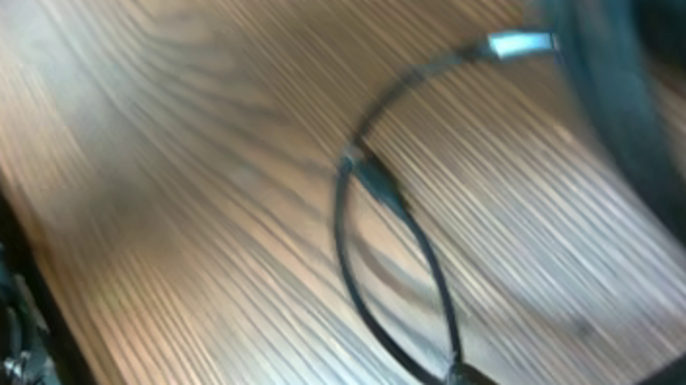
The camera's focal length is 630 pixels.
Operator: depth from camera for the surface at [47, 302]
Robot: 388 millimeters
Operator: The surface at [341, 140] is how far from the camera?
Robot: 306 millimeters
Operator: Can you tell me whether the surface at [220, 214] or the surface at [547, 16] is closer to the camera?
Robot: the surface at [547, 16]
